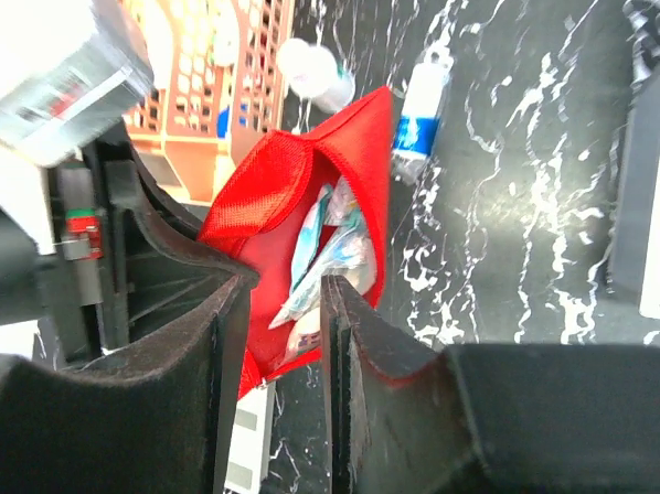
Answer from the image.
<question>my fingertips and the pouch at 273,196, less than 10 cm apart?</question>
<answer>yes</answer>
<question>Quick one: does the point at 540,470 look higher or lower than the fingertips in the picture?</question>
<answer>lower</answer>
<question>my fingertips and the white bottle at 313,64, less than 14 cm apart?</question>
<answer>no</answer>
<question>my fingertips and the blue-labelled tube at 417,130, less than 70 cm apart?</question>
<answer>yes</answer>
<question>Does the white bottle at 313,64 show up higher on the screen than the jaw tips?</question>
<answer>yes</answer>
